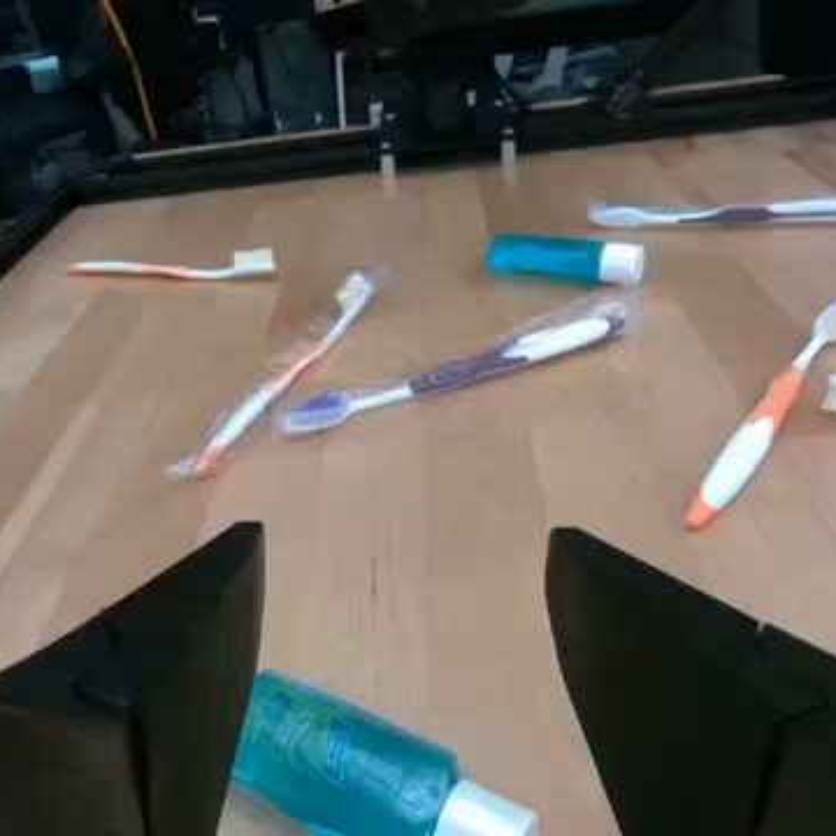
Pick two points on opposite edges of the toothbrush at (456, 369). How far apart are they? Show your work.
Actual size: about 19.2 cm
Edge pixels: (282, 424), (624, 318)
Size in pixels = sqrt((624 - 282)^2 + (424 - 318)^2) = 358 px
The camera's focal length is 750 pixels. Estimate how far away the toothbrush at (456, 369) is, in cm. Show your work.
Depth = focal length * actual size / size in pixels = 750 * 19.2 / 358 = 40.2 cm
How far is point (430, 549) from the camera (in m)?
0.295
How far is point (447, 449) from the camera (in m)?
0.345
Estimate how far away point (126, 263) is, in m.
0.600
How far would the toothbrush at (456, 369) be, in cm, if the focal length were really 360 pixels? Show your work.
Depth = focal length * actual size / size in pixels = 360 * 19.2 / 358 = 19.3 cm
